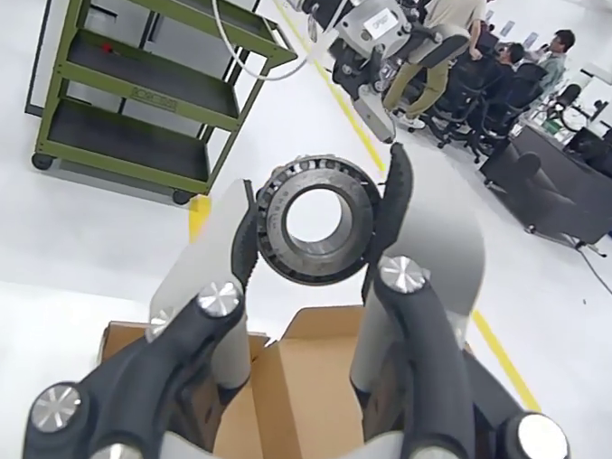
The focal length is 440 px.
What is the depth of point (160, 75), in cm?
148.3
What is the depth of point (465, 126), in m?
3.892
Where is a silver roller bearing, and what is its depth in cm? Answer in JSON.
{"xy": [328, 260], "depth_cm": 12.3}
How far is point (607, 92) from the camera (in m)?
3.310
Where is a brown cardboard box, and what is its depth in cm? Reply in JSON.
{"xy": [296, 413], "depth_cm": 50.2}
